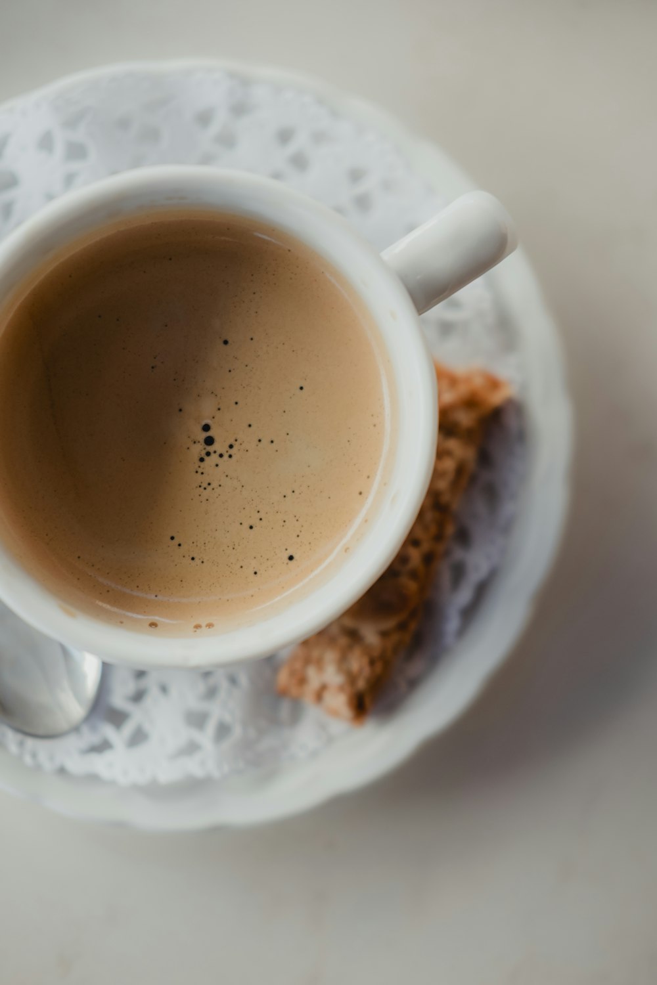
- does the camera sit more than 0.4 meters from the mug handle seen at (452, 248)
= No
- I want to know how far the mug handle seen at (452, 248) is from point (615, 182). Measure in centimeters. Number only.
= 10.8
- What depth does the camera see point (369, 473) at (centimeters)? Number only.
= 25.2
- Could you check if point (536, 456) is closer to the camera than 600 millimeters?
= Yes
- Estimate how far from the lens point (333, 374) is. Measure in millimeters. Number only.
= 253
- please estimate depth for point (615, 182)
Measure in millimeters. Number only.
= 309
